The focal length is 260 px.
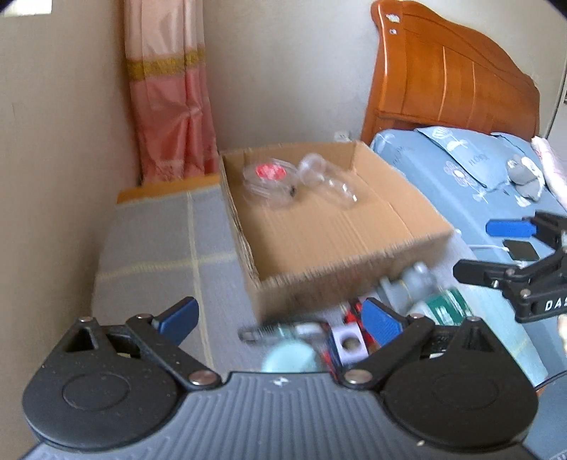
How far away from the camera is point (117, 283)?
0.272 meters

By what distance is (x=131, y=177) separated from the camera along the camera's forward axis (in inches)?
24.82

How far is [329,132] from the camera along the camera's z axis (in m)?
1.147

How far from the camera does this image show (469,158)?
78.2 cm

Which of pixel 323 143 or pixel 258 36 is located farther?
pixel 258 36

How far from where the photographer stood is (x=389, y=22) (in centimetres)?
71.2

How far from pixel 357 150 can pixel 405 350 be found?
426 millimetres

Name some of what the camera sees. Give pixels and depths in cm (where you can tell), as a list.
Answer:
- grey bottle (415, 280): 25.7 cm
- green-labelled bottle (443, 308): 23.6 cm
- pink curtain (170, 106): 60.3 cm
- open cardboard box (319, 280): 22.8 cm
- grey checked cloth (160, 248): 31.9 cm
- grey soft toy (525, 173)

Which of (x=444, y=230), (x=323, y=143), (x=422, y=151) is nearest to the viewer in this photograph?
(x=444, y=230)

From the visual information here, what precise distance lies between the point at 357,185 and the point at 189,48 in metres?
0.528

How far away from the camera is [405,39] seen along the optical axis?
0.752 meters

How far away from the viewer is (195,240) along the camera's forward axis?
335 mm

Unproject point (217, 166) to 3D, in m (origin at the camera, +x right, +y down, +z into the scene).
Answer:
(-0.219, -0.241, 0.867)

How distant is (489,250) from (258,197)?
617mm

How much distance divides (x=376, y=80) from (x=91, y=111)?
991mm

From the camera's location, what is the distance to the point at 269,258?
305 millimetres

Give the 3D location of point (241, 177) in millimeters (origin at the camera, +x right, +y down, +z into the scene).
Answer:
(-62, -94, 402)

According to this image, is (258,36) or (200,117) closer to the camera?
(200,117)
